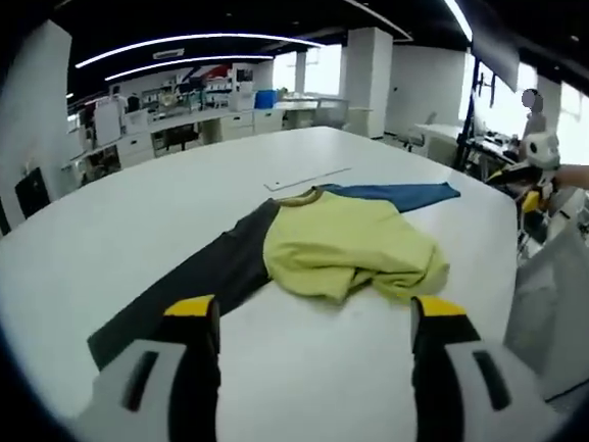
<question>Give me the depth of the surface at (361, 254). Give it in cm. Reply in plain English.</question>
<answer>The surface at (361, 254) appears at a camera distance of 29 cm.</answer>
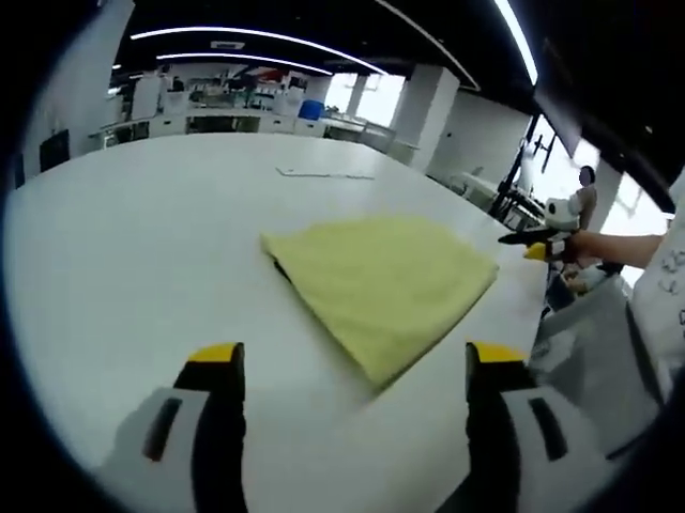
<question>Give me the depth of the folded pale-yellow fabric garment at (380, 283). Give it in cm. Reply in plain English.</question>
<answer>The folded pale-yellow fabric garment at (380, 283) appears at a camera distance of 26 cm.</answer>
